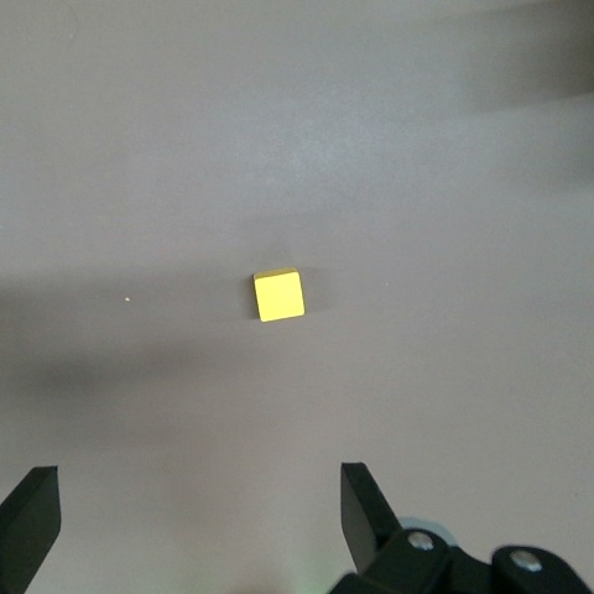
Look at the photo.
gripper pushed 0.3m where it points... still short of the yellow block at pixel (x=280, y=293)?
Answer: yep
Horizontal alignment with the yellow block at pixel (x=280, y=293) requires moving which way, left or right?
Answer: right
